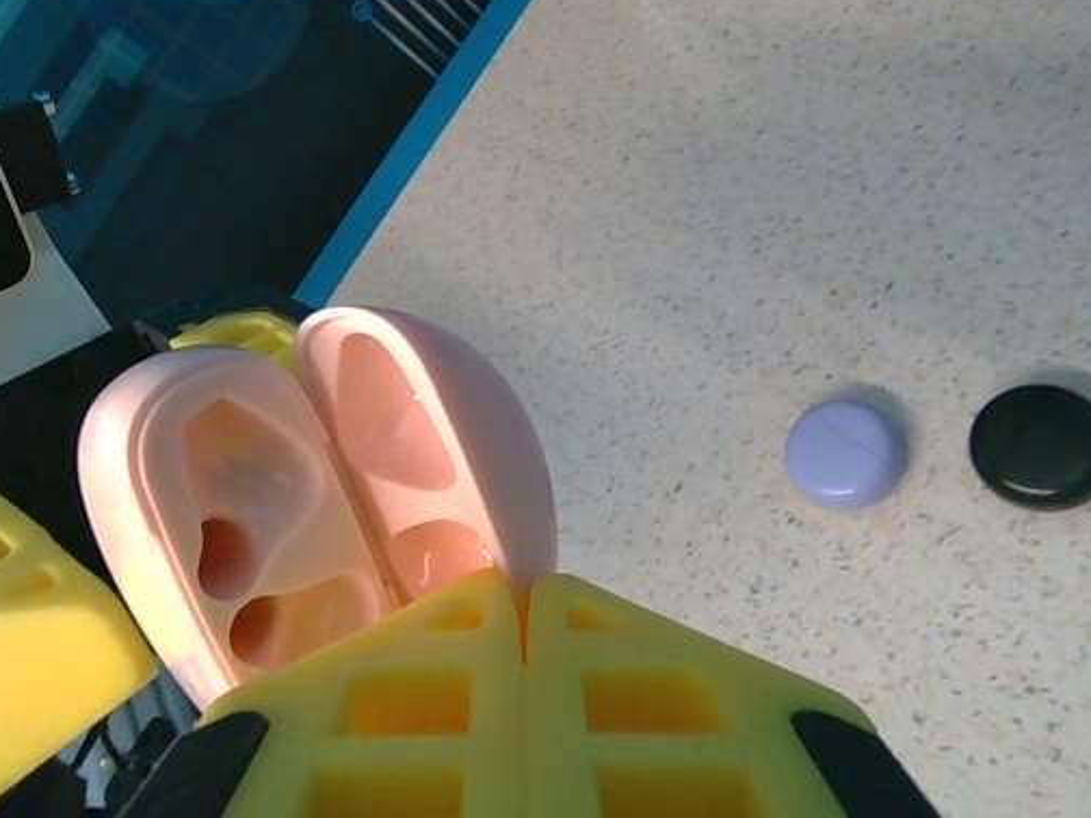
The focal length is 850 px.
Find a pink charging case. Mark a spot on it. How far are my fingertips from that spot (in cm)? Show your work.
Where the fingertips would meet: at (526, 621), depth ≈ 9.3 cm
Pink charging case: at (273, 505), depth ≈ 8.8 cm
Forward = object depth − fingertip depth = 8.8 − 9.3 = -0.5 cm
Right of the fingertips ≈ -2.6 cm
Down from the fingertips ≈ -1.4 cm
Total distance = √(forward² + right² + down²) = √((-0.5)² + (-2.6)² + (-1.4)²) = 3.0 cm
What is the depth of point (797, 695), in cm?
6.4
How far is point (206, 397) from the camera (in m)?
0.084
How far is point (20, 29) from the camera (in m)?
0.606
